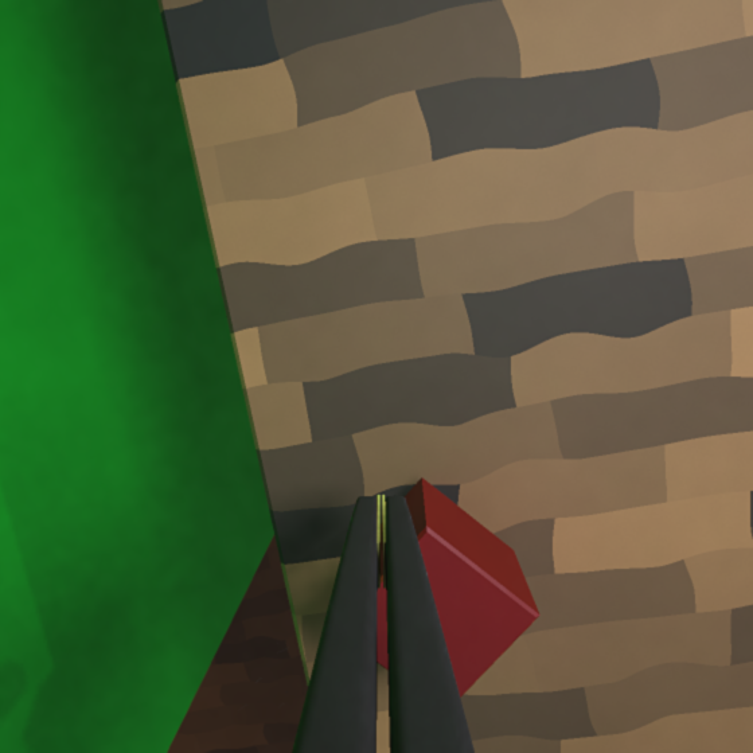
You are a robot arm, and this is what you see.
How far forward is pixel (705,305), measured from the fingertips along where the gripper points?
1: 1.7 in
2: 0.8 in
1
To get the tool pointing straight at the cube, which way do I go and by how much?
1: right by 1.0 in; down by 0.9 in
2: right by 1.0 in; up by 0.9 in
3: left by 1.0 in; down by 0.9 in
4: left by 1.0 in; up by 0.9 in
1
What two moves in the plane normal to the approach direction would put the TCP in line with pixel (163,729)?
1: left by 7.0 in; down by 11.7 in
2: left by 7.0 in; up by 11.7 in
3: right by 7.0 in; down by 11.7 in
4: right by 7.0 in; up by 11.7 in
1
